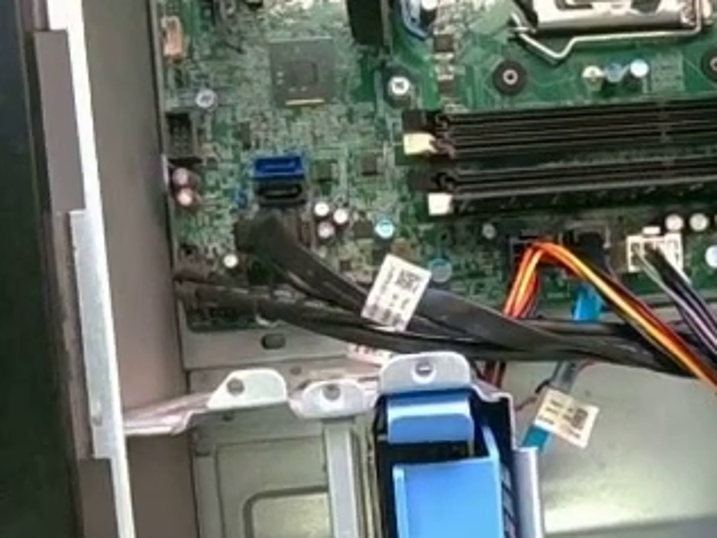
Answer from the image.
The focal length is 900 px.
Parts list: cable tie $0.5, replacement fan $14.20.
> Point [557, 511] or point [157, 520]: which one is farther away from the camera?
Point [557, 511]
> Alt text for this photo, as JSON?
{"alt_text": "Inside of a computer case with a green circuit board, black cables and a blue plastic part"}
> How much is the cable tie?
The cable tie costs $0.5.
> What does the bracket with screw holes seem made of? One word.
Metal
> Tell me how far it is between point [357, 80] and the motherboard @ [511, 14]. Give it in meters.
Roughly 0.059 m
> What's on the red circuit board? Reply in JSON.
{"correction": "The circuit board is green, not red", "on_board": ["black memory slots", "chips", "capacitors", "connectors"]}
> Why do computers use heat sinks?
Heat sinks draw heat away from hot components so they don't overheat.
